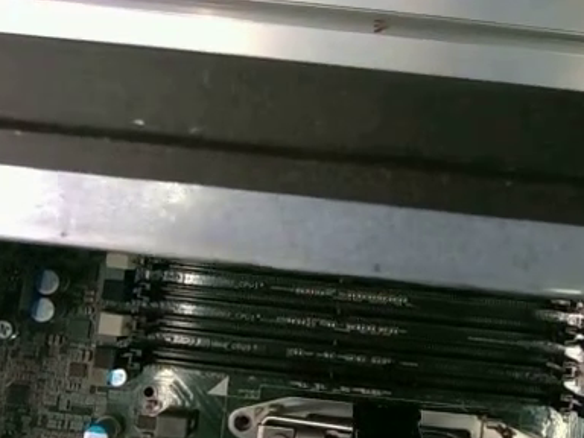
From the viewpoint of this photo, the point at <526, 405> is nineteen centimetres away.
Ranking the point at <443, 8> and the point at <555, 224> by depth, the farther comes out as the point at <443, 8>.
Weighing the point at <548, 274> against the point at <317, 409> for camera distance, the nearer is the point at <548, 274>.
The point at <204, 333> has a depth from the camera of twenty centimetres.
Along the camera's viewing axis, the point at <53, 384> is twenty-one centimetres out.
